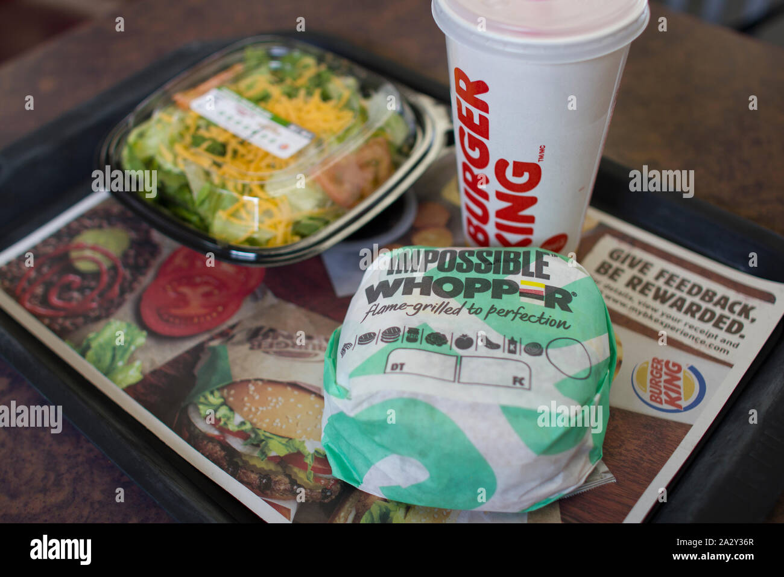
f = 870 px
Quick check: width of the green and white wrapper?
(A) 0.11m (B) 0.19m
(A)
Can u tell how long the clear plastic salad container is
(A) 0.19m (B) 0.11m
(A)
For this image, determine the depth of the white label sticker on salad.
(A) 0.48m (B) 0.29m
(A)
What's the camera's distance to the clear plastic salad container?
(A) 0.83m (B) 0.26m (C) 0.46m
(C)
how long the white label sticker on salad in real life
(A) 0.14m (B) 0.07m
(B)
